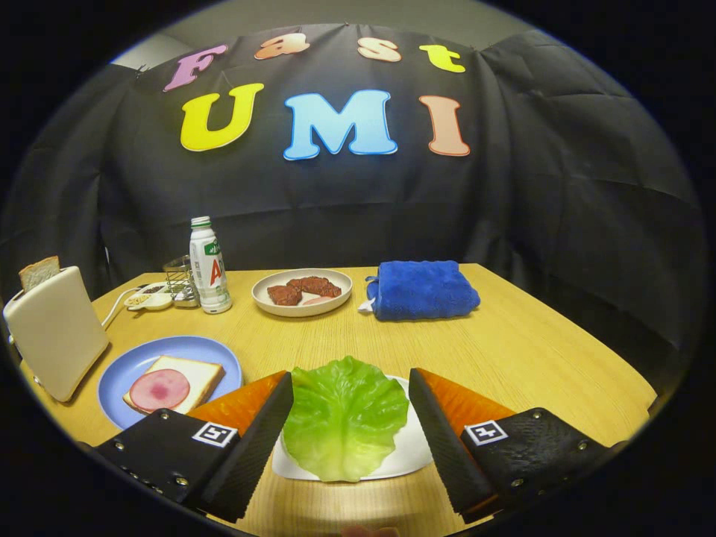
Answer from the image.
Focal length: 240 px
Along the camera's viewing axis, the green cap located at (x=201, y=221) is 38.9 cm out.
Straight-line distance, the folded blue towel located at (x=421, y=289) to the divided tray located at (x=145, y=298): 63.9 cm.
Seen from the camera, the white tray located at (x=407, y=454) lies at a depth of 14.7 cm.
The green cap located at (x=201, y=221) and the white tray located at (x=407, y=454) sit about 50.9 cm from each other.
